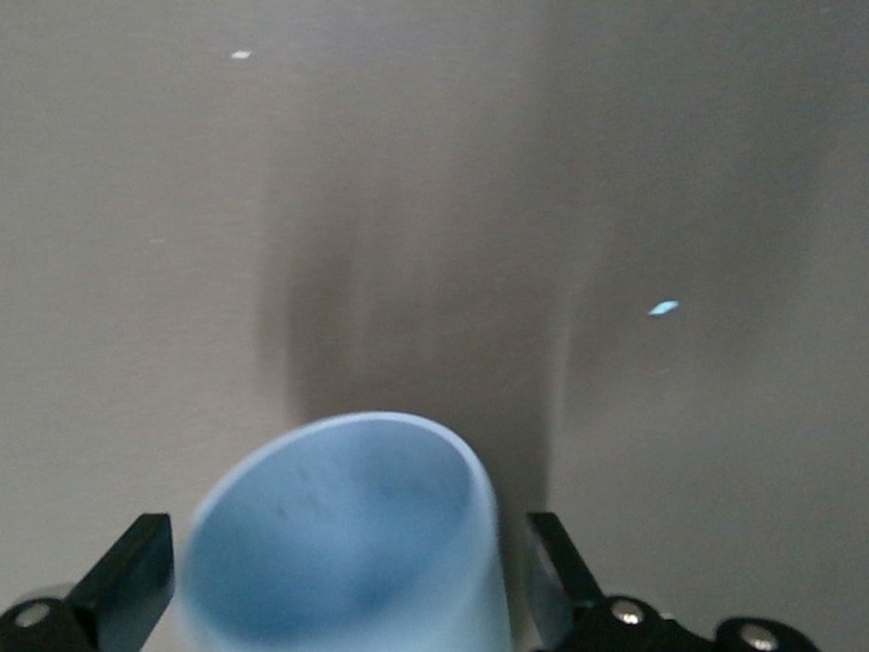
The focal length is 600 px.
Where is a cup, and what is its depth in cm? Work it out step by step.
Pixel: (339, 567)
Endpoints: (185, 551), (497, 551)
Size in the image = 497 - 185 = 312 px
True size: about 8.8 cm
Depth = focal length * true size / size in the image = 600 * 8.8 / 312 = 16.9 cm
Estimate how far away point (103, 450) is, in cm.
21.4
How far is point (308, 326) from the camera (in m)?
0.20
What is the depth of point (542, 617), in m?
0.13
